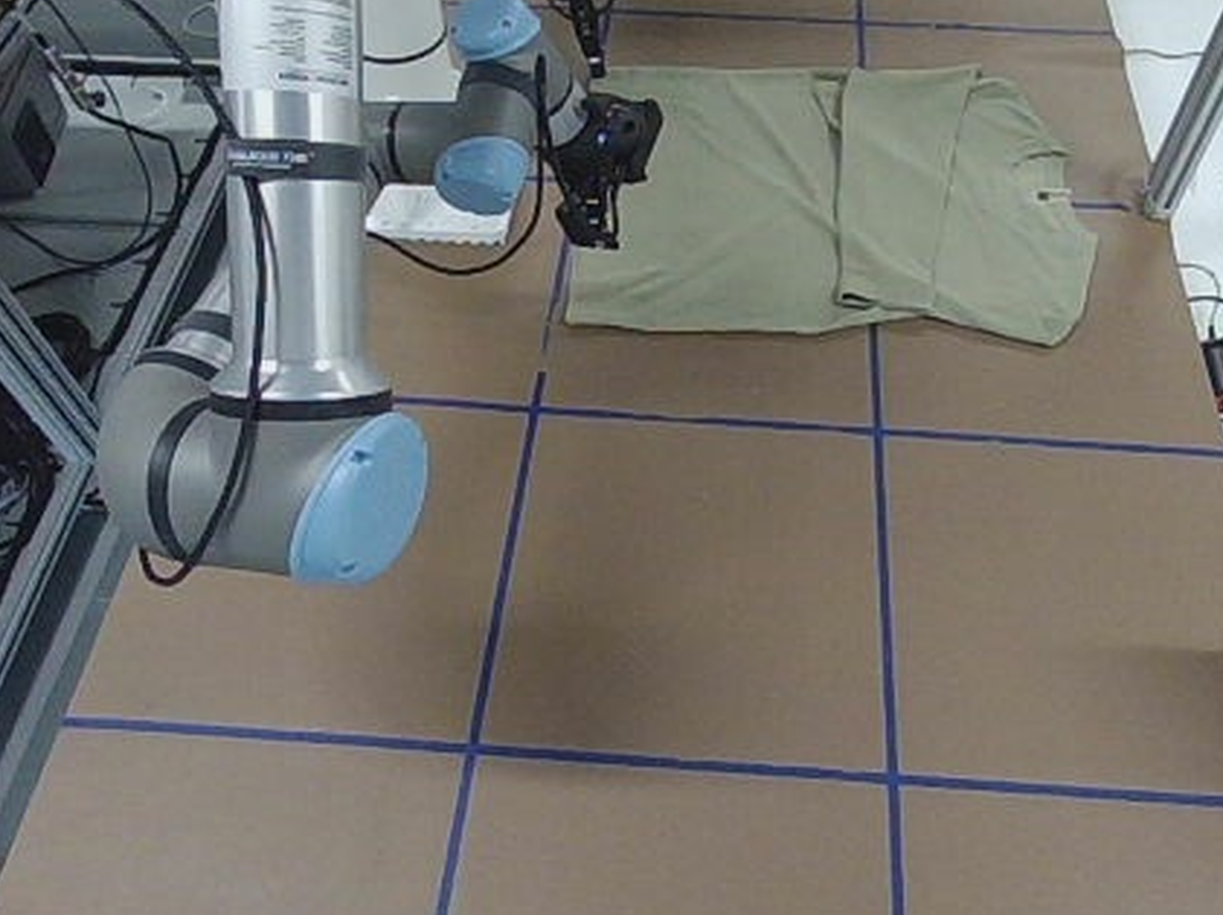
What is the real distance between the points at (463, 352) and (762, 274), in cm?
39.1
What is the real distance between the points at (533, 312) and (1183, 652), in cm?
82.7
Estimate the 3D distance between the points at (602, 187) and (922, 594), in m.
0.545
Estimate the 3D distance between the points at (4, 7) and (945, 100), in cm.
151.4
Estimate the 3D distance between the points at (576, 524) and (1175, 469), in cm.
67.1
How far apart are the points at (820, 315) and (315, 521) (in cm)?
81.0
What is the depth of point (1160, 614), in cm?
110.4
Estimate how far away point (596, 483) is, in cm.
119.2
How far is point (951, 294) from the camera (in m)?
1.332
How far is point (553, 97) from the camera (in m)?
1.010
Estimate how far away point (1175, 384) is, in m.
1.271
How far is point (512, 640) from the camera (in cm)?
108.6
